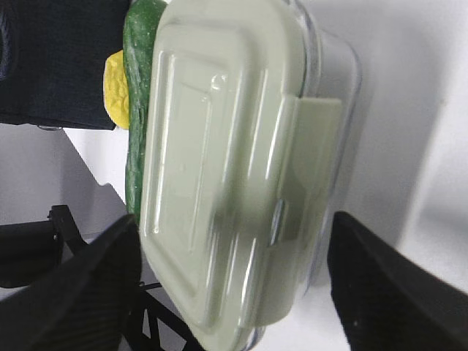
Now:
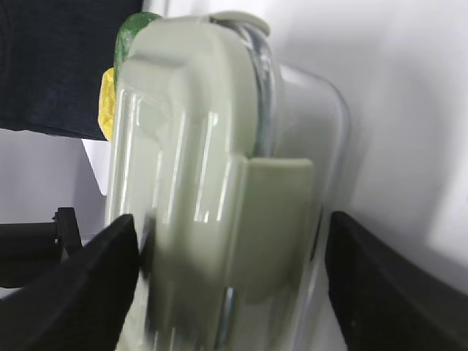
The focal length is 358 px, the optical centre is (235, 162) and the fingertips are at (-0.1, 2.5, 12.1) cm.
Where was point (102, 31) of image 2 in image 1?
[96, 22]
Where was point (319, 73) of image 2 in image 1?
[336, 33]
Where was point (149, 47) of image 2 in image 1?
[191, 12]
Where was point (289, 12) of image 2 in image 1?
out of view
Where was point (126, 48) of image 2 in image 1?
[134, 31]
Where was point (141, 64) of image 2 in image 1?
[181, 28]
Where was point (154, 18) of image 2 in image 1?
[158, 2]
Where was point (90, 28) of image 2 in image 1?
[85, 20]
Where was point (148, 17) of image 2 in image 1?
[152, 1]
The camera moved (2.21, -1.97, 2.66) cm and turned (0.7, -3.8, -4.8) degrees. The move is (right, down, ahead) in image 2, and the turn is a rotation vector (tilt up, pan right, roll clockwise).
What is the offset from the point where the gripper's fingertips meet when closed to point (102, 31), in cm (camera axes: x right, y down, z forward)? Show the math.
Match in image 1: (96, 22)
Lens distortion: small
With the camera's turn undone = (96, 22) rotated by (-0.7, 3.8, 4.8) degrees = (135, 20)
Disparity in x = 135 - 102 = 33 px
Pixels from centre = 135 - 235 = -100 px
Depth = (focal length * move right - pixels from centre * move ahead) / disparity = (358 * 2.21 - (-100) * 2.66) / 33 = (791.18 - (-266)) / 33 = 1057.18 / 33 = 32.0 cm
Right of the camera ≈ -11.8 cm
Down from the camera ≈ -11.6 cm
From the fingertips = (right, down, depth) - fingertips = (-11.8, -11.6, 32.0) - (-0.1, 2.5, 12.1) = (-11.7, -14.1, 19.9) cm
Is that point where the fingertips would close? no
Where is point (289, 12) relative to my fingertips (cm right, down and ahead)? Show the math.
Match in image 1: out of view, so can't triangulate
Depth ≈ 14.7 cm
Right of the camera = (x - centre x) * depth / focal length = (289 - 235) * 14.7 / 358 = 2.2 cm
Down from the camera = (y - centre y) * depth / focal length = (12 - 162) * 14.7 / 358 = -6.2 cm
From the fingertips = (right, down, depth) - fingertips = (2.2, -6.2, 14.7) - (-0.1, 2.5, 12.1) = (2.3, -8.7, 2.6) cm
Is that point where the fingertips would close? no
